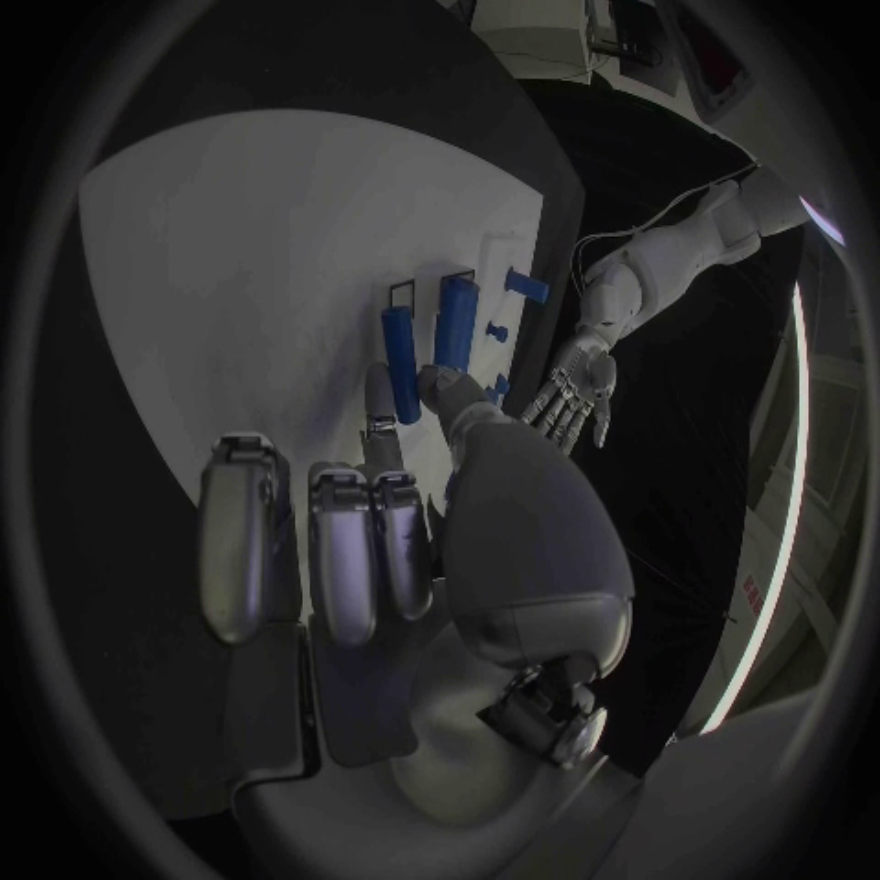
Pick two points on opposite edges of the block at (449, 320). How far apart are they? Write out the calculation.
Actual size ≈ 2.4 cm
Edges: (436, 319), (473, 323)
Size in pixels = √((473 − 436)² + (323 − 319)²) = 37 px
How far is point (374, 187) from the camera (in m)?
0.093
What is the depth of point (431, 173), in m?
0.113
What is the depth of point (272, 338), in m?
0.087
